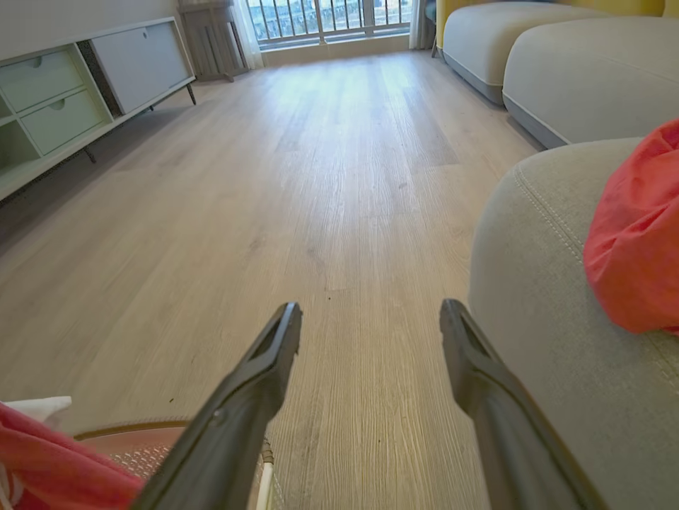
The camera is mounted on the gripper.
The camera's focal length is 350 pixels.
**Question:** How far does pixel x=513, y=53 lie from the point of view of this shot? Roughly is fine.
**Answer:** 1.3 m.

**Question:** What's the range from the camera to pixel x=171, y=68? Roughly is fine.
**Answer:** 2.2 m.

**Question:** Of pixel x=11, y=142 and pixel x=185, y=84, which sits deeper in the scene?
**Answer:** Pixel x=185, y=84.

